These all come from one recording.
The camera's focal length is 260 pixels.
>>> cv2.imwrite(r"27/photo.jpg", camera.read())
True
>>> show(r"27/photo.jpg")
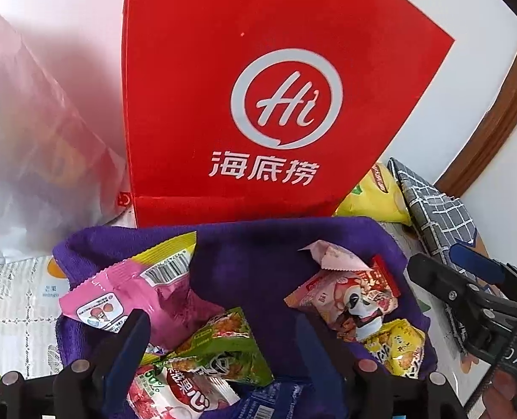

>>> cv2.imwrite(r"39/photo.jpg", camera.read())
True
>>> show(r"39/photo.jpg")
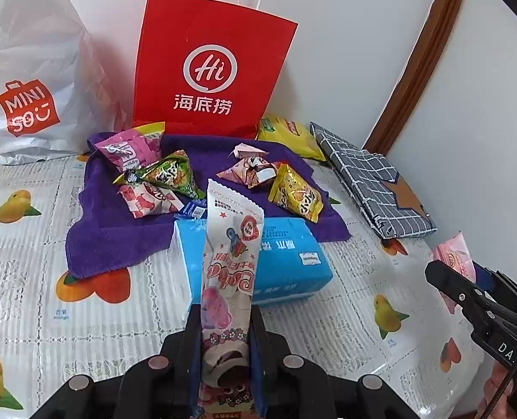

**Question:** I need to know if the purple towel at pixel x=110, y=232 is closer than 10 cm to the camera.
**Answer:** no

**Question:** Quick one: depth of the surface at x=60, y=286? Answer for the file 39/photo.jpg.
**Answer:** ~20.0 cm

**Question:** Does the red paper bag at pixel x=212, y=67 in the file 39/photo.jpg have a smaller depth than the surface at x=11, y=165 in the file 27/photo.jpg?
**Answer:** no

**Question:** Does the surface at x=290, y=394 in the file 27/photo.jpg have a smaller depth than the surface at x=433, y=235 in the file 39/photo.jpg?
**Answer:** yes

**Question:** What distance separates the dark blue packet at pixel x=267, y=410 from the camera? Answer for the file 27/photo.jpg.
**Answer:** ~15.3 cm

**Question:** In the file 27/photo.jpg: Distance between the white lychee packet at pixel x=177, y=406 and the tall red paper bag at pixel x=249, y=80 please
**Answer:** ~22.1 cm

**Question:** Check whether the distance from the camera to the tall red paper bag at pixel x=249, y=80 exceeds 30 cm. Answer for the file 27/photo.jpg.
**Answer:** no

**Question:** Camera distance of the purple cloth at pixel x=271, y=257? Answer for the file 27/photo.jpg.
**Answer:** ~26.6 cm

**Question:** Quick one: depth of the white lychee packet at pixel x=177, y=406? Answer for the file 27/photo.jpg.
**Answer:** ~13.0 cm

